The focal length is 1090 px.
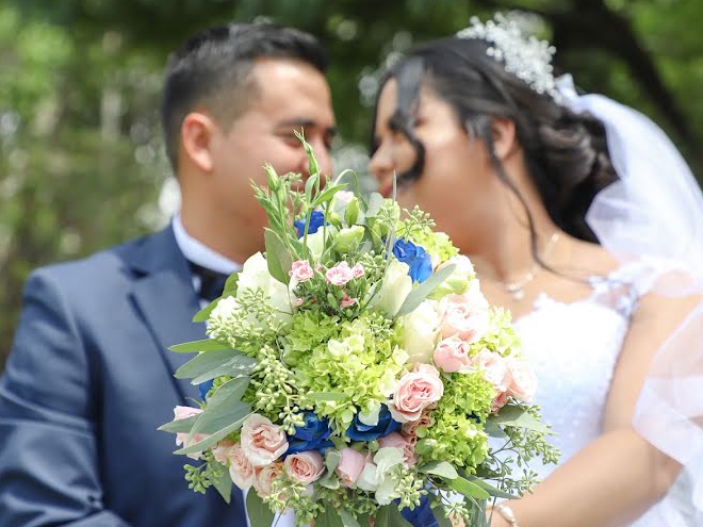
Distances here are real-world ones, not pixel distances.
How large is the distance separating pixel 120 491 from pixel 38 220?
1287 cm

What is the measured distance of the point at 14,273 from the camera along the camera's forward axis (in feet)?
54.1

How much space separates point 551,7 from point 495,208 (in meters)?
5.55

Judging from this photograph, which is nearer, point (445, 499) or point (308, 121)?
point (445, 499)

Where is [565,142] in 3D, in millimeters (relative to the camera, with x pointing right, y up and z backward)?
(655, 372, -3333)

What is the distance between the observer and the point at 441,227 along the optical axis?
120 inches

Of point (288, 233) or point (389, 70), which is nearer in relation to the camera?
point (288, 233)

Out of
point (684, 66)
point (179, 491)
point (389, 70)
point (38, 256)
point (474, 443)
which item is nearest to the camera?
point (474, 443)

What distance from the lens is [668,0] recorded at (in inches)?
450

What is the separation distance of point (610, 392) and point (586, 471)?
1.39 feet

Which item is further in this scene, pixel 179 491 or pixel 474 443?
pixel 179 491

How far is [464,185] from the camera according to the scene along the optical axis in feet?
9.95

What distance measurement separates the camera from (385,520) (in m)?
2.05

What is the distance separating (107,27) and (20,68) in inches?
382

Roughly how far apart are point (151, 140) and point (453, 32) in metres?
11.3

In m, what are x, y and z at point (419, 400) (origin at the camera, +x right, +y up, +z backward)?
(0.12, -0.24, -1.94)

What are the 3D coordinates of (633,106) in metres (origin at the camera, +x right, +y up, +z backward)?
(2.31, 1.28, -8.89)

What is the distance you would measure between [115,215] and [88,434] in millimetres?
11804

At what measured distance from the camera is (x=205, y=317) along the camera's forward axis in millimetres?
2321

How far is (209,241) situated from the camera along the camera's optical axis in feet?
10.2

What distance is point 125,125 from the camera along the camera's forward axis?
1869 centimetres

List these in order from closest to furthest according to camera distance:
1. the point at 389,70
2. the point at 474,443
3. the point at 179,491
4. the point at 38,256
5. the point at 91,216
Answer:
1. the point at 474,443
2. the point at 179,491
3. the point at 389,70
4. the point at 91,216
5. the point at 38,256

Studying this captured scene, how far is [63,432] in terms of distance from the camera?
8.81 ft
